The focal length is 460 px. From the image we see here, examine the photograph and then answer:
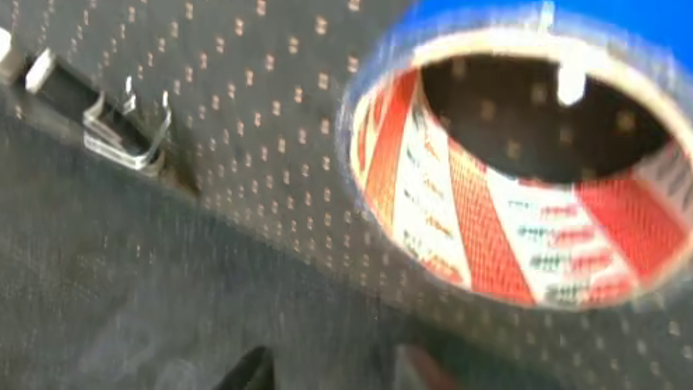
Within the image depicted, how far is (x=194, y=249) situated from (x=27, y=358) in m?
0.129

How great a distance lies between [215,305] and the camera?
31.1 cm

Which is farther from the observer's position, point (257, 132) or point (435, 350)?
point (435, 350)

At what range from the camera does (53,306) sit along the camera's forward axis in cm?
31.4

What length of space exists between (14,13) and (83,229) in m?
0.156

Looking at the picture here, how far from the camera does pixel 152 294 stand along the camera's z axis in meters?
0.317

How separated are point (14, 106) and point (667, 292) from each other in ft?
1.583

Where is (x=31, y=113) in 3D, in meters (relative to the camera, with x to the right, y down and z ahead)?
(-0.272, -0.070, 0.389)

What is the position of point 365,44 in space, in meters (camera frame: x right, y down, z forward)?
(0.007, -0.053, 0.164)

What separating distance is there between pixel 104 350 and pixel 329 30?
25.9cm

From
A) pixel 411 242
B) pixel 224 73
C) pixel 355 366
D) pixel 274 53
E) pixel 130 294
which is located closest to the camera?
pixel 411 242

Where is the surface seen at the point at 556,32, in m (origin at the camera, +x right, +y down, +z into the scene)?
(0.036, -0.027, 0.079)

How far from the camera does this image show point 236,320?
305mm

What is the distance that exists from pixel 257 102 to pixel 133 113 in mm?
118

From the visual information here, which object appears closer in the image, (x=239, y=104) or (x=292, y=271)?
(x=239, y=104)

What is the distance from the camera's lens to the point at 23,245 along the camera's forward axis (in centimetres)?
34.1

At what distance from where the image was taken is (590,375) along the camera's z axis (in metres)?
0.256

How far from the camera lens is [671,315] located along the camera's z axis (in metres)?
0.190

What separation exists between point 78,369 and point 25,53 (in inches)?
7.85

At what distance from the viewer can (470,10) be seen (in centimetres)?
8.9

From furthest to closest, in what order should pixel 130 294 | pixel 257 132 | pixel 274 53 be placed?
pixel 130 294 → pixel 257 132 → pixel 274 53

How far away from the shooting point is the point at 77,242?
341 mm

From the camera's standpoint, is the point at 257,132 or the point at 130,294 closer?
the point at 257,132
